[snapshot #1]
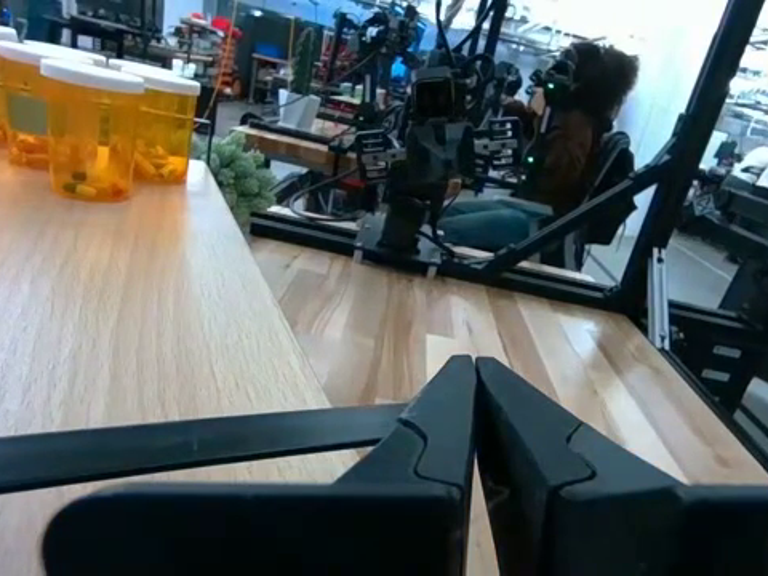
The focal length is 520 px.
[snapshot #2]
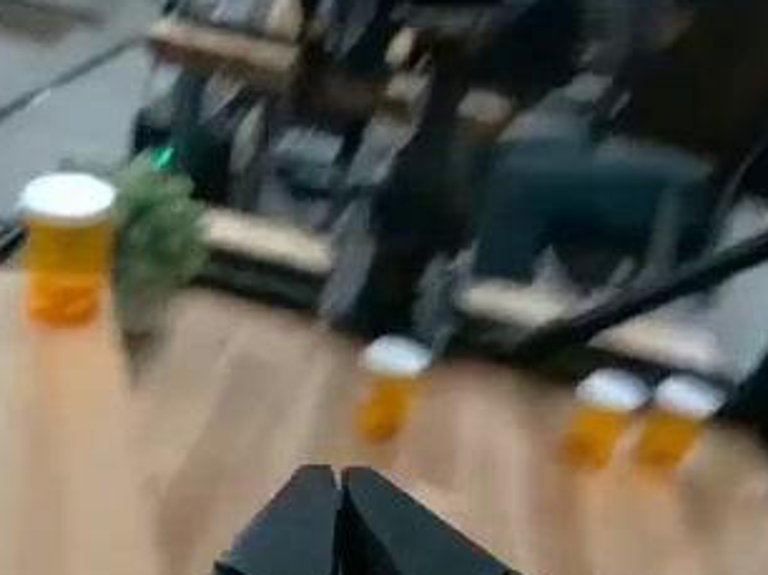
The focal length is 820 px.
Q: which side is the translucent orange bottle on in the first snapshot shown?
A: Left.
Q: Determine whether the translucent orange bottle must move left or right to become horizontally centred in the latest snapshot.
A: Right.
